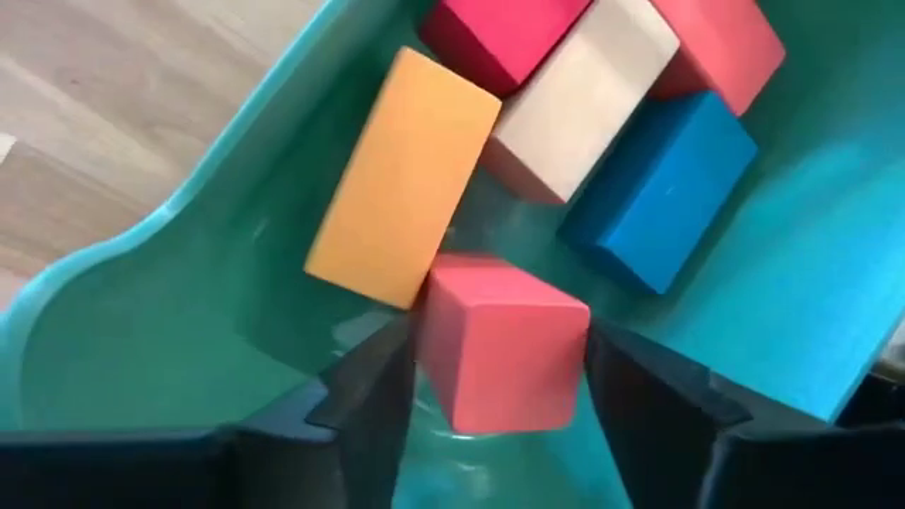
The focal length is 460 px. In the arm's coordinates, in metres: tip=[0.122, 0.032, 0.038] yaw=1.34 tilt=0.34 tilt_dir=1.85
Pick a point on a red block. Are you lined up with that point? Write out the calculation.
Red block: at (504, 347)
Spot straight below the gripper: (505, 334)
Offset right in the picture ≈ -0.004 m
Offset up in the picture ≈ 0.000 m
Picture right, in the arm's axes = (cos(yaw), sin(yaw)) = (cos(1.34), sin(1.34)) = (0.229, 0.973)
Picture up, in the arm's axes = (-sin(yaw), cos(yaw)) = (-0.973, 0.229)
Move = offset right * picture right + offset up * picture up = -0.004 * (0.229, 0.973) + 0.000 * (-0.973, 0.229) = (-0.001, -0.004) m
Target = tip + move = (0.122, 0.032) + (-0.001, -0.004) = (0.121, 0.028) m
Distance to move = sqrt((-0.001)^2 + (-0.004)^2) = 0.004 m
Lined up (within 0.02 m)? 0.004 < 0.02, so yes
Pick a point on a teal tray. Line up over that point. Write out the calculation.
Teal tray: at (185, 296)
Spot straight below the gripper: (505, 334)
Offset right in the picture ≈ -0.076 m
Offset up in the picture ≈ 0.005 m
Picture right, in the arm's axes = (cos(yaw), sin(yaw)) = (cos(1.34), sin(1.34)) = (0.229, 0.973)
Picture up, in the arm's axes = (-sin(yaw), cos(yaw)) = (-0.973, 0.229)
Move = offset right * picture right + offset up * picture up = -0.076 * (0.229, 0.973) + 0.005 * (-0.973, 0.229) = (-0.022, -0.073) m
Target = tip + move = (0.122, 0.032) + (-0.022, -0.073) = (0.100, -0.041) m
Distance to move = sqrt((-0.022)^2 + (-0.073)^2) = 0.076 m
Lined up to begin with (within 0.02 m)? 0.076 >= 0.02, so no
